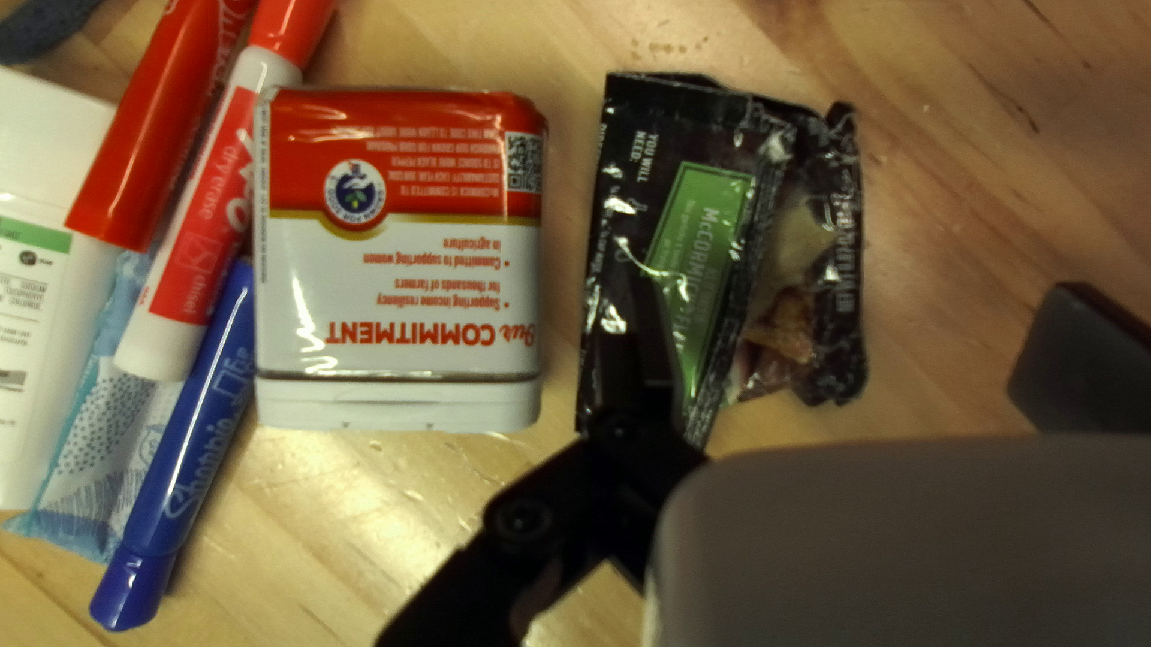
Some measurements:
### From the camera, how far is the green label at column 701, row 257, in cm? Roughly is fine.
17

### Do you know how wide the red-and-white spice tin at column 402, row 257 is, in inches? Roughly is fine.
3

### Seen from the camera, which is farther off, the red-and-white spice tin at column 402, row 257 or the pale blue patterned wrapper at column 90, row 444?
pale blue patterned wrapper

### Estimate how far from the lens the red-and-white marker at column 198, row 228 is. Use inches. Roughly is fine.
7

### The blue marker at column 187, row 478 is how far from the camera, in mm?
184

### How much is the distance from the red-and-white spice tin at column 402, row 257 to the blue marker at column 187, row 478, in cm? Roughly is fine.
10

